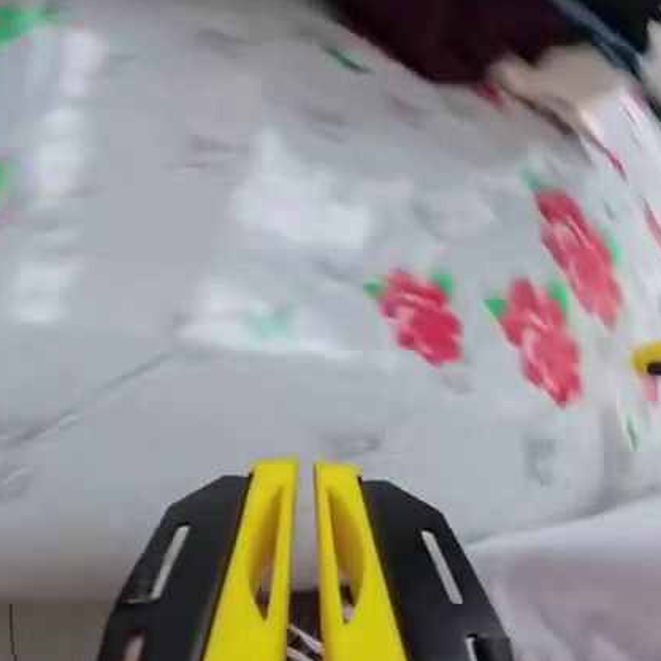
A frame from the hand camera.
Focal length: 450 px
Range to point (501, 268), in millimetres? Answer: 258 mm
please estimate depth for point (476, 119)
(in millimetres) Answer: 333 mm
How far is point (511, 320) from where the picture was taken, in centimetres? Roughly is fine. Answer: 24 cm
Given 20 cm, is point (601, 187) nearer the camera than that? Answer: No
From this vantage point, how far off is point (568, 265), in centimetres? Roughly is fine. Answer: 31 cm
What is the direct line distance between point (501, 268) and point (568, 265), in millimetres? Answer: 92 mm
